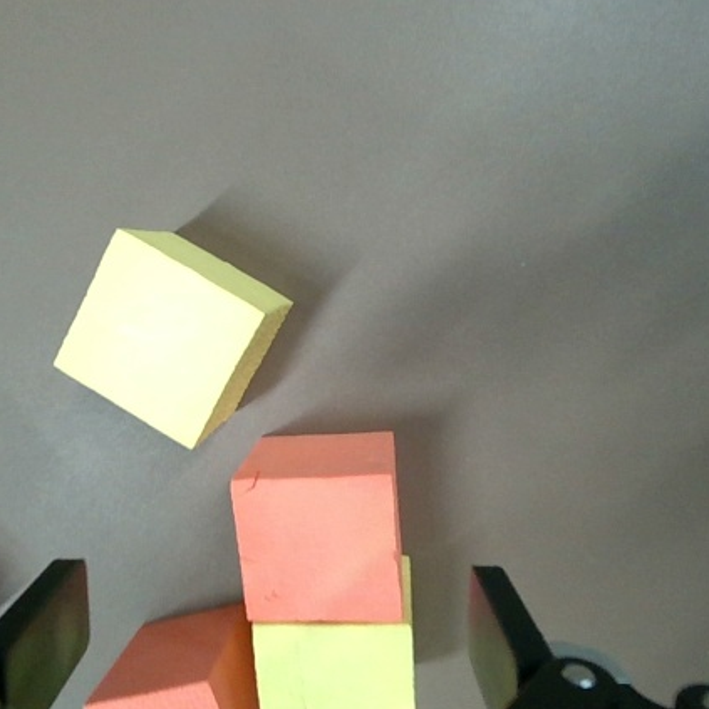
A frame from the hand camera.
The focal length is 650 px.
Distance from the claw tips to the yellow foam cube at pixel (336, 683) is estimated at 12.1 centimetres.
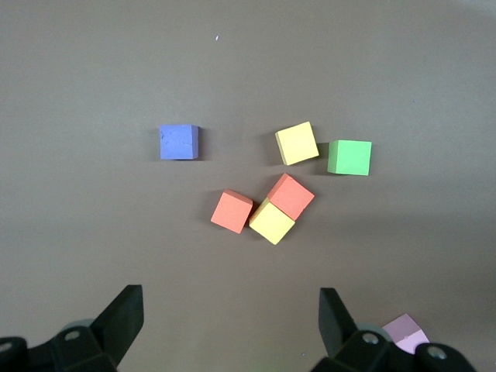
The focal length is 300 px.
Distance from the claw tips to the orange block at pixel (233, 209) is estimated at 39.0 centimetres.
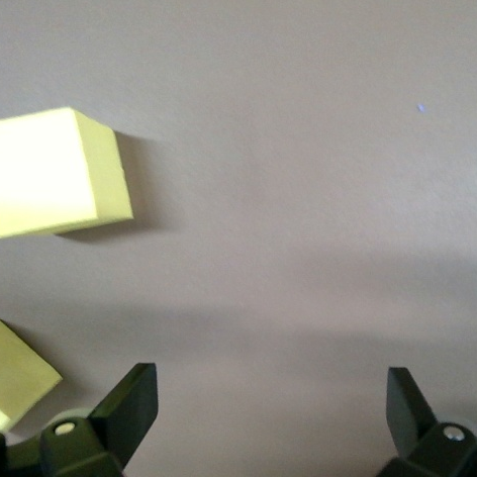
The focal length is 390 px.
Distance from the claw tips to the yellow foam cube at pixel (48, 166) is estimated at 17.7 centimetres.
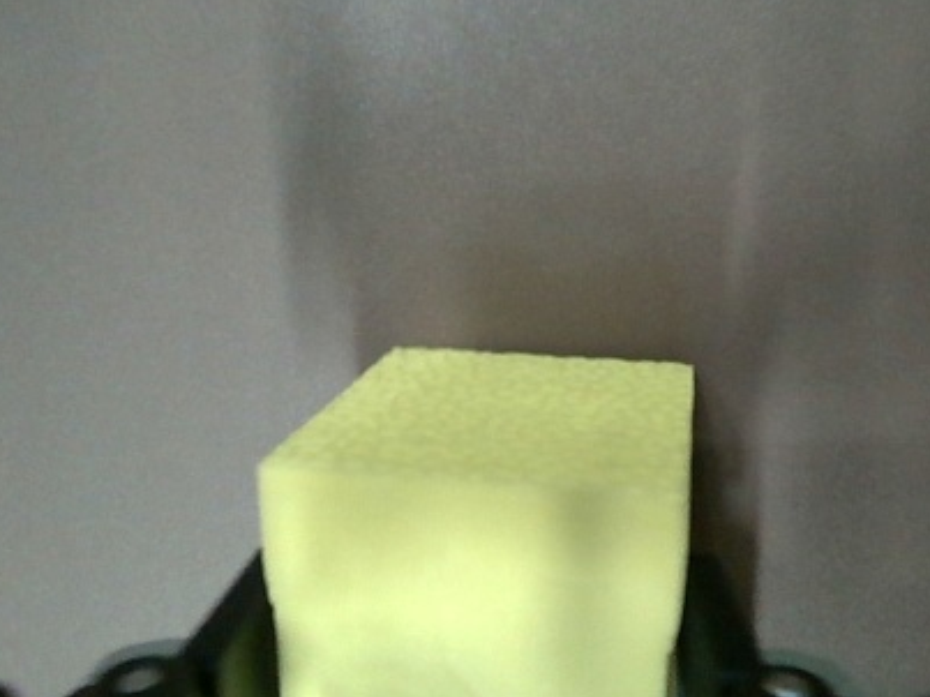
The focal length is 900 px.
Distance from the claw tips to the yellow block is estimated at 5.1 centimetres.
